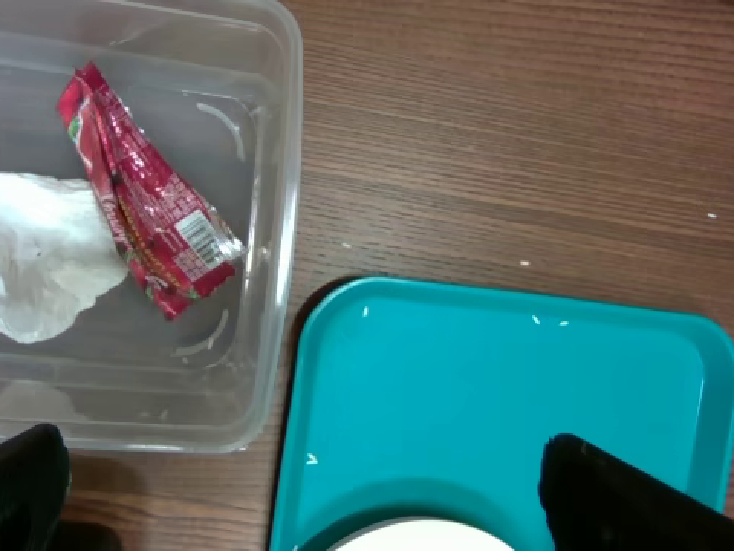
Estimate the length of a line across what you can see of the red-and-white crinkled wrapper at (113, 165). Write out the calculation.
Real size ≈ 13.3 cm
Edges: (61, 98), (212, 291)
Apparent size = √((212 - 61)² + (291 - 98)²) = 245 px
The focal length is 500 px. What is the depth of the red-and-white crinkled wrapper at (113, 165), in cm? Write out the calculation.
Depth = focal length · real size / apparent size = 500 · 13.3 / 245 = 27.1 cm
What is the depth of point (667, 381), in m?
0.340
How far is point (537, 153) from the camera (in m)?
0.323
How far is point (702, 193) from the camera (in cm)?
34.0
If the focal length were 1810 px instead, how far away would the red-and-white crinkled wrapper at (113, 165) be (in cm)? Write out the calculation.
Depth = focal length · real size / apparent size = 1810 · 13.3 / 245 = 98.3 cm
